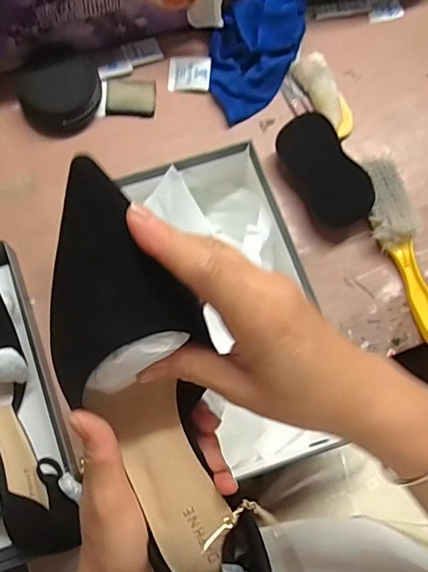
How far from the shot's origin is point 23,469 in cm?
41.9

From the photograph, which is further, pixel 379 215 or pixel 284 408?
pixel 379 215

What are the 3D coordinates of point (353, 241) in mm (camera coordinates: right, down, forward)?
(156, -49, 553)

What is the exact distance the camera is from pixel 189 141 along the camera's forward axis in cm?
57.6

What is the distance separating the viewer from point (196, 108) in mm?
583

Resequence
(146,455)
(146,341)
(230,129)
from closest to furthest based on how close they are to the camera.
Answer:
(146,341) < (146,455) < (230,129)

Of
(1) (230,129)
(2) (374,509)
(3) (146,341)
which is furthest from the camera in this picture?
(1) (230,129)

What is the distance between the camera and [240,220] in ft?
1.732

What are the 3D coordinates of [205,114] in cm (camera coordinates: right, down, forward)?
(-1.2, -20.3, 58.3)

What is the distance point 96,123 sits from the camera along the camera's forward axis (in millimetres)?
566

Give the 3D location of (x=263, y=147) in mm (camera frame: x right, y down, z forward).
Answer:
(57, -164, 583)

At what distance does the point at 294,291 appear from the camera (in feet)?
0.804

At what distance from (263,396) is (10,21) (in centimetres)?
48.1

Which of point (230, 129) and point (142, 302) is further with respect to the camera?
point (230, 129)

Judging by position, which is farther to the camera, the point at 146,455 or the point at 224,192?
the point at 224,192

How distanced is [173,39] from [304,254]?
311 mm

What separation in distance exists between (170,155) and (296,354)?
0.396m

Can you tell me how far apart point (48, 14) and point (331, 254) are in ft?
1.307

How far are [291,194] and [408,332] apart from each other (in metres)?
0.199

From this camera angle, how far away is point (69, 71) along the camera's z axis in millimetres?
532

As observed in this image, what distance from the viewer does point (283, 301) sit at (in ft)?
0.776

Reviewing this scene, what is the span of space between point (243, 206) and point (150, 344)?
1.058ft

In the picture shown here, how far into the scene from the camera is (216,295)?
219 mm
